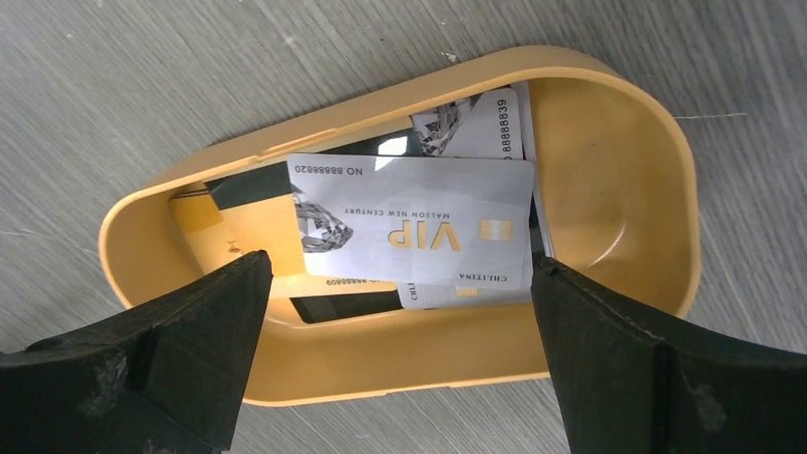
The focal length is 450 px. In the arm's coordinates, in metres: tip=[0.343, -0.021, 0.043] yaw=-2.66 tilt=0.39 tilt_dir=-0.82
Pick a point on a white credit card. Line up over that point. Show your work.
White credit card: at (411, 220)
Spot straight below the gripper: (404, 234)
Offset right in the picture ~ 0.002 m
Offset up in the picture ~ 0.007 m
Picture right, in the arm's axes = (cos(yaw), sin(yaw)) = (cos(-2.66), sin(-2.66)) = (-0.886, -0.463)
Picture up, in the arm's axes = (-sin(yaw), cos(yaw)) = (0.463, -0.886)
Move = offset right * picture right + offset up * picture up = 0.002 * (-0.886, -0.463) + 0.007 * (0.463, -0.886) = (0.001, -0.007) m
New position = tip + move = (0.343, -0.021) + (0.001, -0.007) = (0.344, -0.028) m
Length of the move = sqrt(0.001**2 + (-0.007)**2) = 0.007 m
Already lined up (within 0.02 m)? 0.007 < 0.02, so yes
